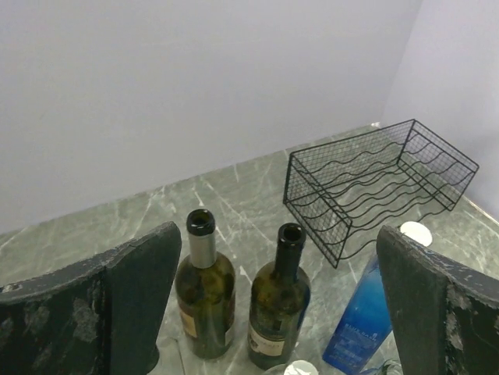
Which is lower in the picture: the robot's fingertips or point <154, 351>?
point <154, 351>
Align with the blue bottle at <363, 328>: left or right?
right
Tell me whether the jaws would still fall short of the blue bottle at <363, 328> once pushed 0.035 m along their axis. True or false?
true
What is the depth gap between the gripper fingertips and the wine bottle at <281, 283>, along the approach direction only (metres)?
0.078 m
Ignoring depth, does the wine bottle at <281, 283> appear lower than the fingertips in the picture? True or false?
true
